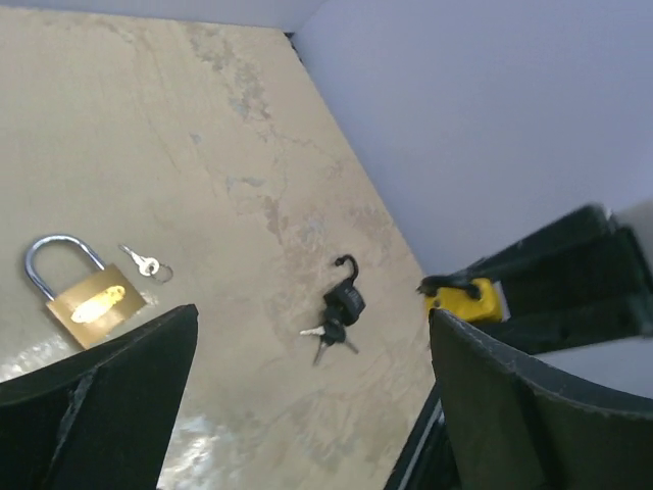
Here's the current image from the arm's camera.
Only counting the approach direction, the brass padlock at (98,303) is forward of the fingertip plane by 115 millimeters.
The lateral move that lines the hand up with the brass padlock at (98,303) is 197 millimeters to the left.
